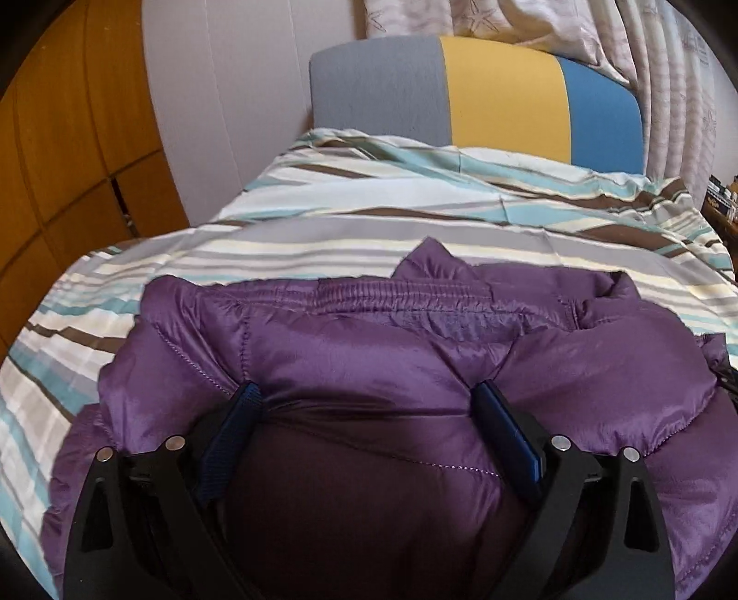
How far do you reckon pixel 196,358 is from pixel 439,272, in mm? 135 mm
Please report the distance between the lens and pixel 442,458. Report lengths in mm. 82 mm
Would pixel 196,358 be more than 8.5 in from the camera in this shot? No
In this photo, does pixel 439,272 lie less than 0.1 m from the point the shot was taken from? No
